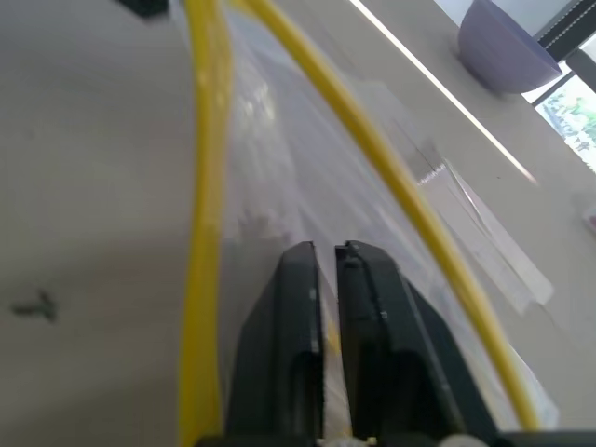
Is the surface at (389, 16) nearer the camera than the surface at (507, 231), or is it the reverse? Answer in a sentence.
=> The surface at (507, 231) is in front.
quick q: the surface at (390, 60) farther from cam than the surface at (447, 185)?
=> yes
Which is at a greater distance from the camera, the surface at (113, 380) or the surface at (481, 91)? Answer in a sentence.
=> It's the surface at (481, 91).
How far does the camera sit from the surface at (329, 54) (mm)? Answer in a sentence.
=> That's 241 millimetres.
